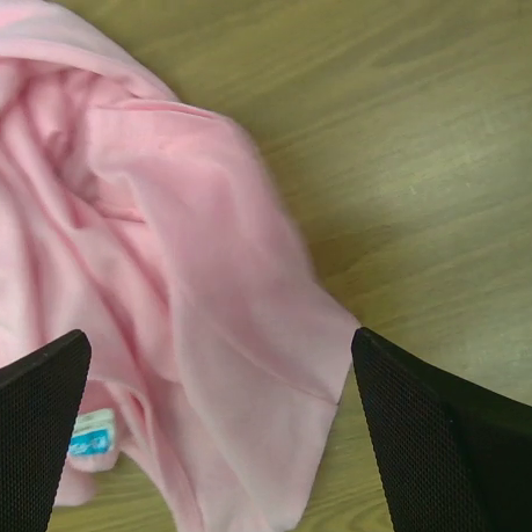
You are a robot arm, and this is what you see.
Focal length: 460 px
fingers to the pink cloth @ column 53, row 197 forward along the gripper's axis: 3.6 inches
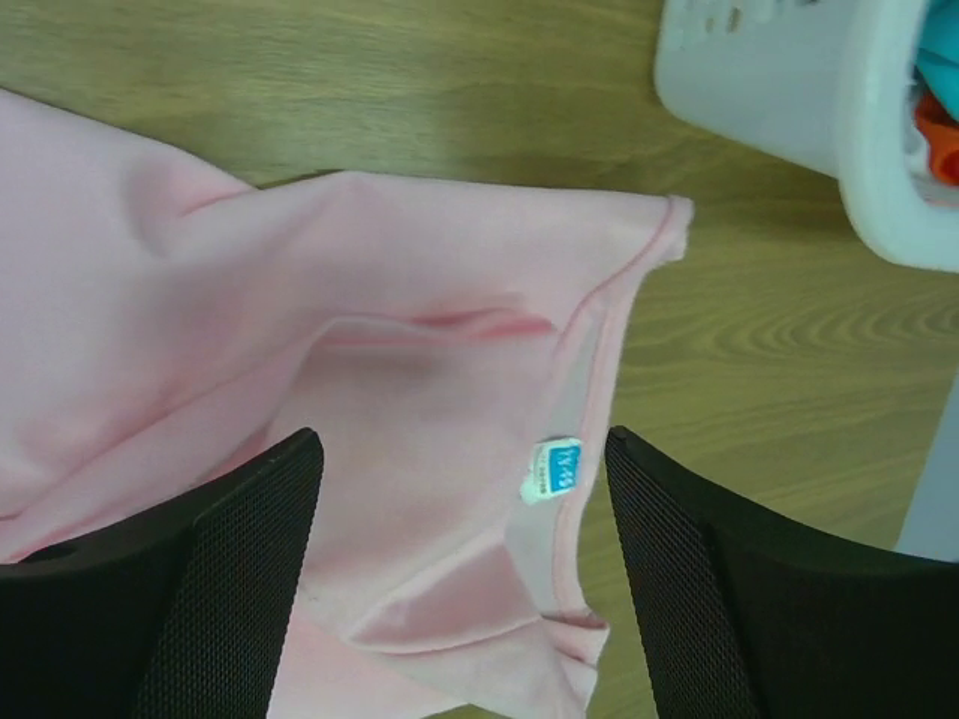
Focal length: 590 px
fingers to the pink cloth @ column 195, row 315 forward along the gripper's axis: 1.3 inches
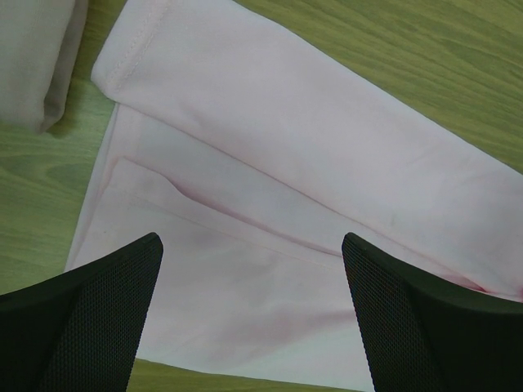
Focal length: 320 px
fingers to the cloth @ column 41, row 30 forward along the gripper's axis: 3.2 inches
